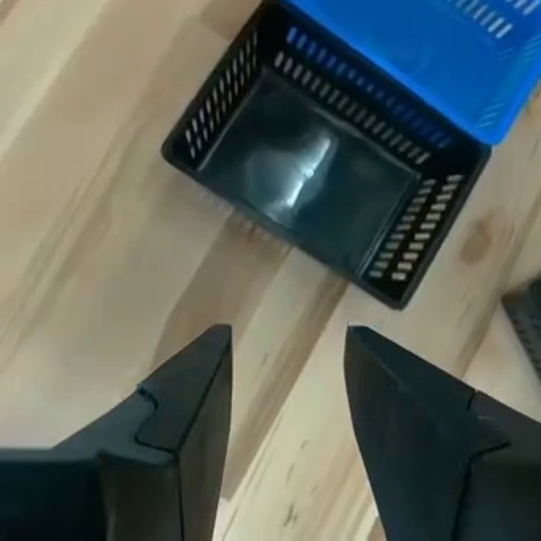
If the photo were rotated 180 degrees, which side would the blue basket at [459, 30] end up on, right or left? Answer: left
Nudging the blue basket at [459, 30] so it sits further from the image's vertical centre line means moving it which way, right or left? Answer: right
